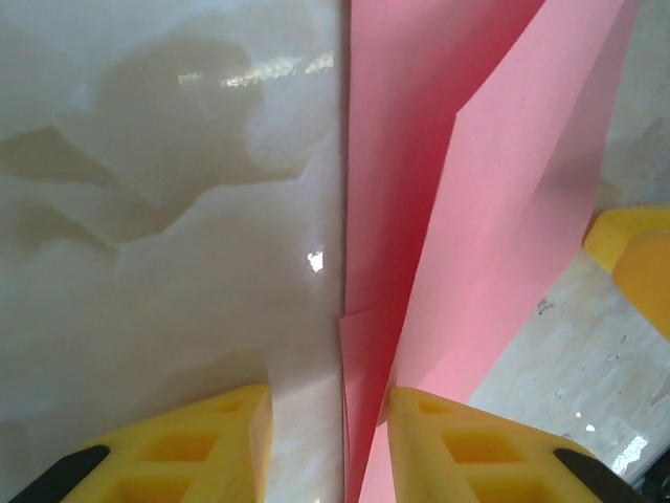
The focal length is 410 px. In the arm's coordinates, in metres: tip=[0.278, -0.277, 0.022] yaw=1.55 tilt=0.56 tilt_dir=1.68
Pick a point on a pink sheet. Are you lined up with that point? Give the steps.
Pink sheet: at (466, 230)
Going straight down, the gripper lands at: (315, 387)
Offset right in the picture ≈ 0.042 m
Offset up in the picture ≈ 0.034 m
Picture right, in the arm's axes = (cos(yaw), sin(yaw)) = (cos(1.55), sin(1.55)) = (0.021, 1.000)
Picture up, in the arm's axes = (-sin(yaw), cos(yaw)) = (-1.000, 0.021)
Move = offset right × picture right + offset up × picture up = 0.042 × (0.021, 1.000) + 0.034 × (-1.000, 0.021) = (-0.033, 0.043) m
New position = tip + move = (0.278, -0.277) + (-0.033, 0.043) = (0.245, -0.234) m
Distance to move = √((-0.033)² + 0.043²) = 0.054 m
Lined up (within 0.02 m)? 0.054 ≥ 0.02, so no
